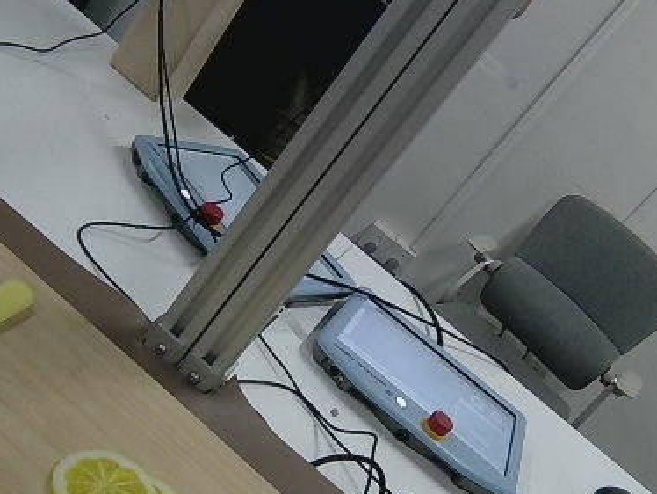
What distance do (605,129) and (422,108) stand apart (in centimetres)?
195.4

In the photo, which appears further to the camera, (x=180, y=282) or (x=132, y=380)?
(x=180, y=282)

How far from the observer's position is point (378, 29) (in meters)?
0.503

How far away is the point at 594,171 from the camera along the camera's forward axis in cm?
234.6

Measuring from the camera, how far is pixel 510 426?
106.9 centimetres

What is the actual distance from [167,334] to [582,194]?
6.506 ft

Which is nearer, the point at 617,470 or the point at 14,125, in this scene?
the point at 14,125

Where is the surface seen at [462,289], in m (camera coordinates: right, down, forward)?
(0.404, 0.127, 2.437)

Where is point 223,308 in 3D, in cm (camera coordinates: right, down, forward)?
(-7.5, 4.4, 58.1)

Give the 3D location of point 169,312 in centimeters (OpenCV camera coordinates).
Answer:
(-11.6, 4.8, 59.4)

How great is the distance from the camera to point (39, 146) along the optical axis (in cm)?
95.2

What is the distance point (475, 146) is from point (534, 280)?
1.455 feet

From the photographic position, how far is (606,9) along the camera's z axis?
7.298 feet

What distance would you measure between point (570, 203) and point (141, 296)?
167.1 cm

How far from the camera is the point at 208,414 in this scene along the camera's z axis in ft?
1.912

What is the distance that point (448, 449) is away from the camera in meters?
0.922

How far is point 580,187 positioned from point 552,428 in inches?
50.73

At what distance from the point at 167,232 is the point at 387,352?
30.8 centimetres

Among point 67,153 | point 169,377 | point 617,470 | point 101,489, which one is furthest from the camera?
point 617,470

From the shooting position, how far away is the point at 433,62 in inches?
19.53

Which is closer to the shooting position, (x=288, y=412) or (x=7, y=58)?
(x=288, y=412)

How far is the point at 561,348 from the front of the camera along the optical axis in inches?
87.08

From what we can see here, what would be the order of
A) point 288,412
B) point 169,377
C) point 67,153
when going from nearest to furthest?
point 169,377 < point 288,412 < point 67,153
